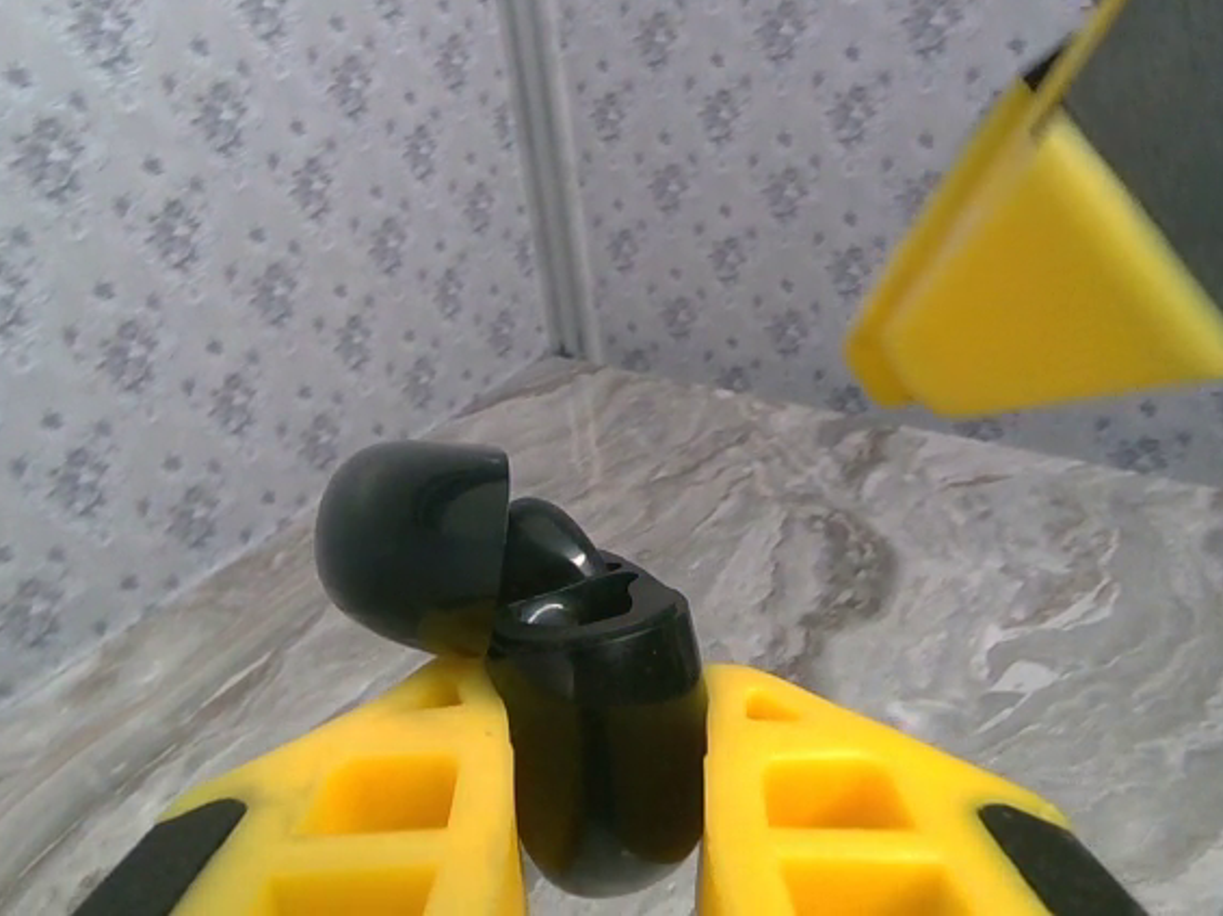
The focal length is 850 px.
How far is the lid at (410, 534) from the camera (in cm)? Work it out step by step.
True size: about 1.9 cm
Edges: (395, 643), (423, 443)
Size in pixels = sqrt((423 - 395)^2 + (643 - 443)^2) = 202 px
Depth = focal length * true size / size in pixels = 850 * 1.9 / 202 = 8.0 cm
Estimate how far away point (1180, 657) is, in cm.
43.9
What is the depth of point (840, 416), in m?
0.699
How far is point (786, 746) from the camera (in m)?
0.071
